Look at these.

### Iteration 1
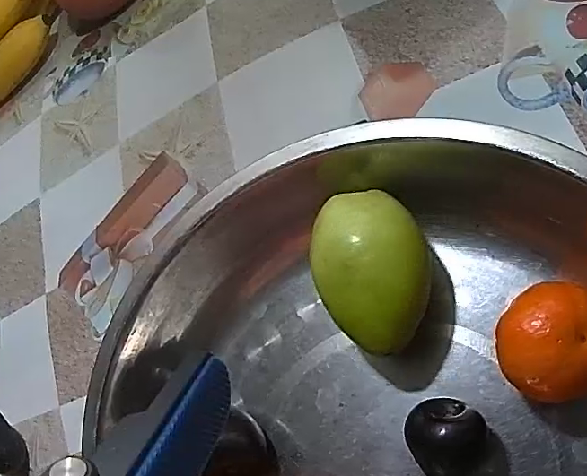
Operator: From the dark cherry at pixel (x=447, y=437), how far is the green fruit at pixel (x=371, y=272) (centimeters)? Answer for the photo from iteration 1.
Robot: 5.5

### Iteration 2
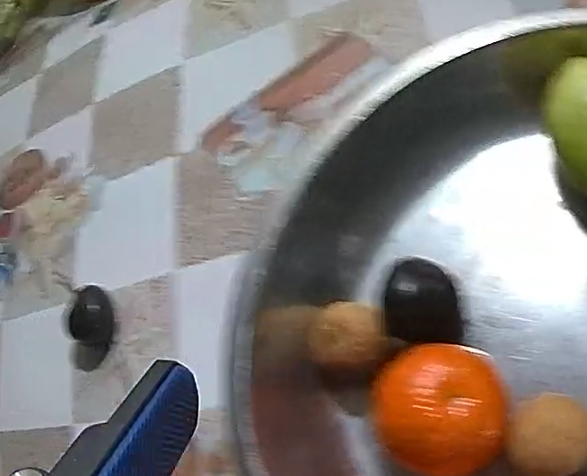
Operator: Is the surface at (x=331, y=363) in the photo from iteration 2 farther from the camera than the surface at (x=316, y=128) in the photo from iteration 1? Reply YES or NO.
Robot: NO
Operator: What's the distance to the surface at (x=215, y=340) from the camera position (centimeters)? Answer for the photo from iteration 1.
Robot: 21.9
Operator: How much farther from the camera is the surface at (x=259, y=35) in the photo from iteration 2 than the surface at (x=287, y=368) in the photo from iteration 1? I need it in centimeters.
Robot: 7.4
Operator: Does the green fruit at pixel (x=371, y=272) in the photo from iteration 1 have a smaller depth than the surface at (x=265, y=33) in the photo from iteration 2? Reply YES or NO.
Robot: YES
